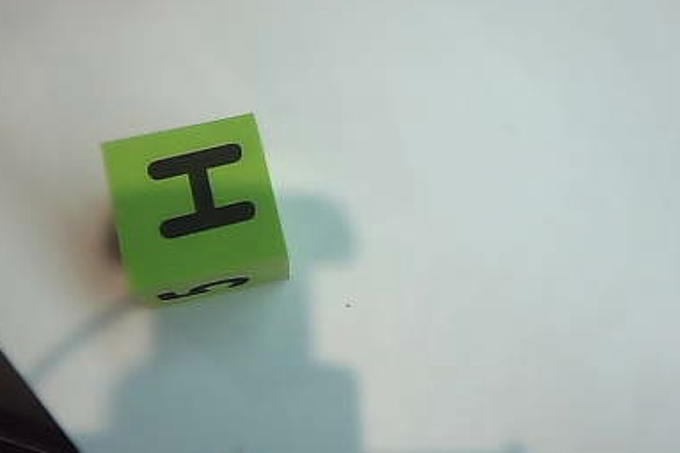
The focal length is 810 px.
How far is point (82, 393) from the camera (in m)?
0.288
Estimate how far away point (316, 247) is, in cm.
30.5
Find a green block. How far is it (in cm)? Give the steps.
Location: (194, 196)
Edge pixels: (116, 227), (274, 195)
Apparent size = √((274 - 116)² + (227 - 195)²) = 161 px
Actual size ≈ 5.1 cm
Depth = focal length × actual size / apparent size = 810 × 5.1 / 161 = 25.7 cm
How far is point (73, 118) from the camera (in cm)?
31.4
